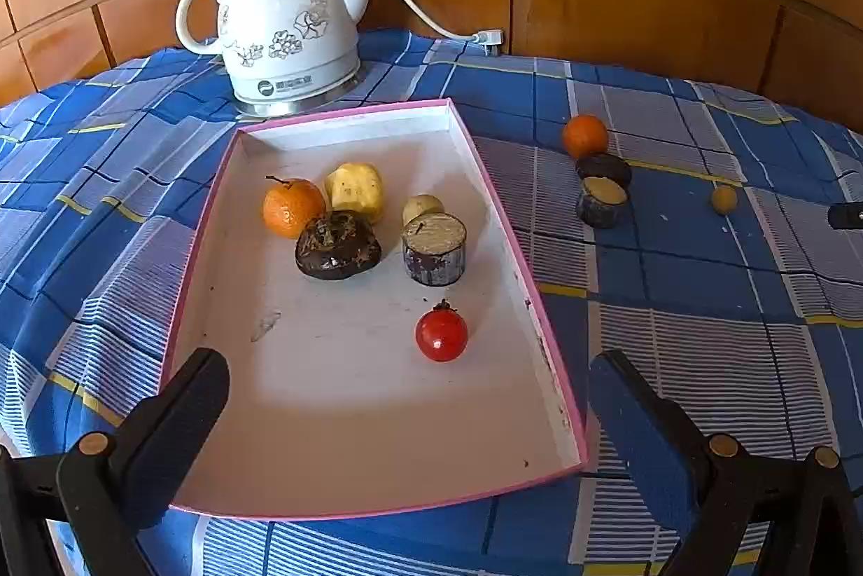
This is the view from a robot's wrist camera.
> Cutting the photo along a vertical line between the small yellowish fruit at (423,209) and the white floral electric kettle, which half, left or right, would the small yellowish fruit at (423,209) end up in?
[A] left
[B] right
B
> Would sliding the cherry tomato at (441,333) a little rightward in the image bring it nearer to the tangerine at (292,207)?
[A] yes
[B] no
B
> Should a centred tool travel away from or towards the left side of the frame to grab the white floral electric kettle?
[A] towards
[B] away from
A
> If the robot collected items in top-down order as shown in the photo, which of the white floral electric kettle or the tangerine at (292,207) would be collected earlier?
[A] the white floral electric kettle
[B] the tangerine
A
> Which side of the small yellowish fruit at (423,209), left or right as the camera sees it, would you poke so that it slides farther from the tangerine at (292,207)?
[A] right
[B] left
B
